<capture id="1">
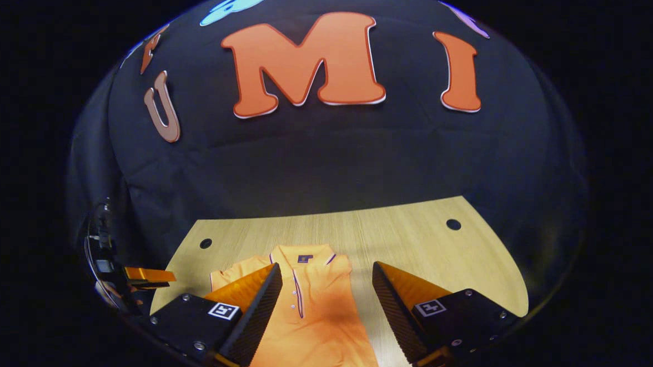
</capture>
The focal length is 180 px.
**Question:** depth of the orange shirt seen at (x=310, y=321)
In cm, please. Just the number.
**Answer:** 25.7

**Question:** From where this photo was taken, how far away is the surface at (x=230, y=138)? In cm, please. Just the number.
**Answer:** 42.4

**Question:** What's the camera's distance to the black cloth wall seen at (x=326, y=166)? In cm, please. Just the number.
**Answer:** 48.5

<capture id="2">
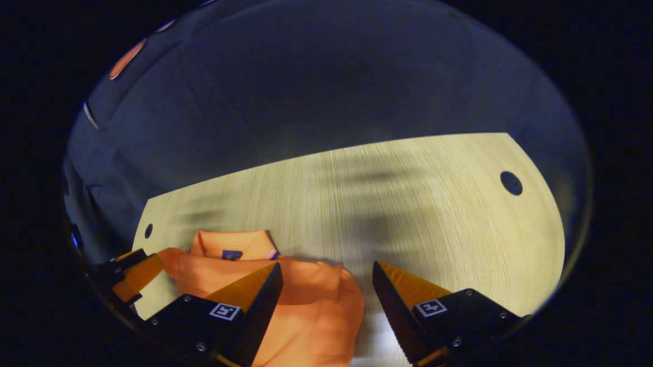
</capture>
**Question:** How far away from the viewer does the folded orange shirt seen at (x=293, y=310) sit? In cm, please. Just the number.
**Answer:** 14.7

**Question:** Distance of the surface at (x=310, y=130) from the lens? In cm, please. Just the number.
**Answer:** 26.7

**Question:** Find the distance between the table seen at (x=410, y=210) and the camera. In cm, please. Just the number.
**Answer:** 21.1

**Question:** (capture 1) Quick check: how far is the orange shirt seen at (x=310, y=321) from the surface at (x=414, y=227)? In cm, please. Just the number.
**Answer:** 40.8

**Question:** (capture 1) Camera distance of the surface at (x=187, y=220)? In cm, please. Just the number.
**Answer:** 63.3

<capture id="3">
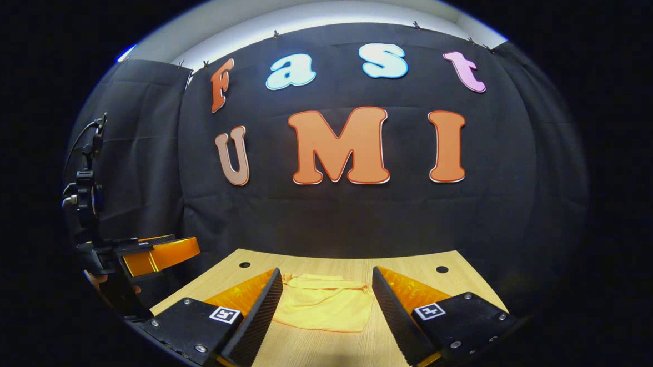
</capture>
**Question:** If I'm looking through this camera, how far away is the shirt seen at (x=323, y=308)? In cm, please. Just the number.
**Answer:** 39.2

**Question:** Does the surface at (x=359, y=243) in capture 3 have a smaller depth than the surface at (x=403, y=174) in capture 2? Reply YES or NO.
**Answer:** NO

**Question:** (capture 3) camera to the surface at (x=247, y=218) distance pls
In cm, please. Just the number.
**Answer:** 79.7

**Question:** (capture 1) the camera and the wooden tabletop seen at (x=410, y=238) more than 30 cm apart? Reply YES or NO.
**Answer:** YES

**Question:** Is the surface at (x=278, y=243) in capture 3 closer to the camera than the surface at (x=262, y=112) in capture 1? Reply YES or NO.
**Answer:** NO

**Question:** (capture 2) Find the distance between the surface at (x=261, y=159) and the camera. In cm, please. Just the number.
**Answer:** 32.2

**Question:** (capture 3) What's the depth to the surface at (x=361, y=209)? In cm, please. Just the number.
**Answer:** 66.2

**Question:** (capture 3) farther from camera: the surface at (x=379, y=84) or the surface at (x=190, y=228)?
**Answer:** surface at (x=190, y=228)

